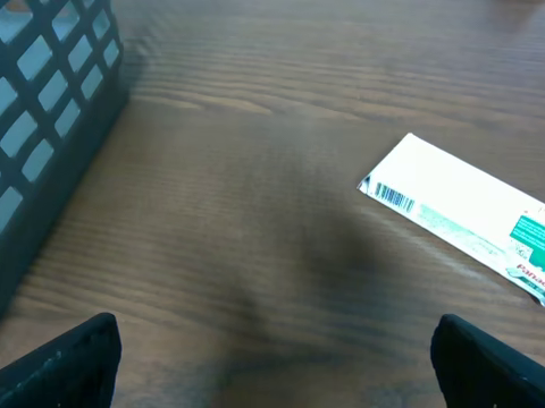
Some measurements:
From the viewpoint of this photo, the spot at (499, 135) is 0.276 meters away.
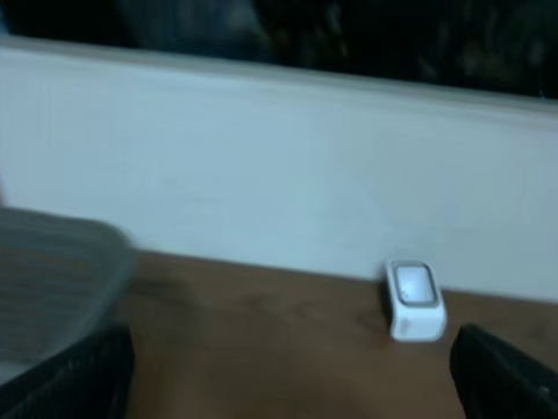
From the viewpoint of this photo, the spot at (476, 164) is 0.589 meters away.
